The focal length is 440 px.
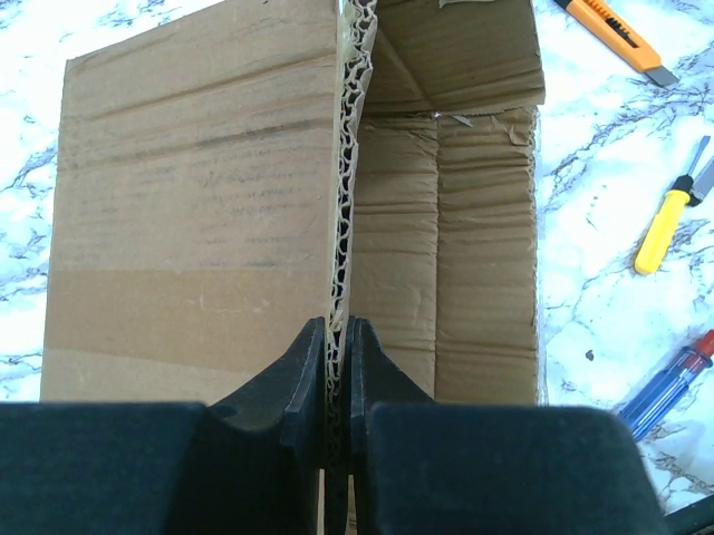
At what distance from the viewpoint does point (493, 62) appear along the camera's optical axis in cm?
22.8

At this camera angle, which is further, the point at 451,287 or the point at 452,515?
the point at 451,287

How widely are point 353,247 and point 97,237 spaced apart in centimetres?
16.2

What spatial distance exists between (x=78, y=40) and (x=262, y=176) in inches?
15.66

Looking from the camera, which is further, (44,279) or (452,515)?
(44,279)

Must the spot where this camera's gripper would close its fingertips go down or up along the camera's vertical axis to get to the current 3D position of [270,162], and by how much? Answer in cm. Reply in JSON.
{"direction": "up", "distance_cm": 6.7}

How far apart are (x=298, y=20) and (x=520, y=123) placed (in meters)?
0.15

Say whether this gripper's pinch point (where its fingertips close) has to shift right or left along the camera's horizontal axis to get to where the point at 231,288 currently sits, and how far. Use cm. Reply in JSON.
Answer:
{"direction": "left", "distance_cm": 5.0}

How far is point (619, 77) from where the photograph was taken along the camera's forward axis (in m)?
0.42

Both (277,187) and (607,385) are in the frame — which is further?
(607,385)

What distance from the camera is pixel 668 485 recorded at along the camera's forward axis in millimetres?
360

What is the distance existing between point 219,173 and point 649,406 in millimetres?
374

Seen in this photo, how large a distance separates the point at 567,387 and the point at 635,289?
10.9cm

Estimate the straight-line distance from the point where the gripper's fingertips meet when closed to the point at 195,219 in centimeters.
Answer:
10.2

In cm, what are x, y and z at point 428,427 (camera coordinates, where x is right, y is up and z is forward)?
(0.5, -1.2, 3.3)

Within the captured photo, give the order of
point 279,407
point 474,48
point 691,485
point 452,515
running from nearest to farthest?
1. point 452,515
2. point 279,407
3. point 474,48
4. point 691,485

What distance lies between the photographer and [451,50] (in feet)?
0.73

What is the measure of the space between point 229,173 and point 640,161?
0.39 m

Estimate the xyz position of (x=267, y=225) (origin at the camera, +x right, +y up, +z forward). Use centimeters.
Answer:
(-4.0, 2.0, 18.5)

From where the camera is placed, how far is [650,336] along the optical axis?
381 mm

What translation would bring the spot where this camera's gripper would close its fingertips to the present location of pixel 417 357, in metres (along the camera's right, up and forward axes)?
(0.044, -0.037, 0.139)

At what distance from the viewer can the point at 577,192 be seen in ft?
1.32

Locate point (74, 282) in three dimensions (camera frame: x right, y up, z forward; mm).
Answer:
(-165, -6, 250)

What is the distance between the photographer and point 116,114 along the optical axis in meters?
0.24

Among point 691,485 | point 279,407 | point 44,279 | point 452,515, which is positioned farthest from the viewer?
point 44,279

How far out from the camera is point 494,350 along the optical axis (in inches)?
10.47

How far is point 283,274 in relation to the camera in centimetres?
17.6
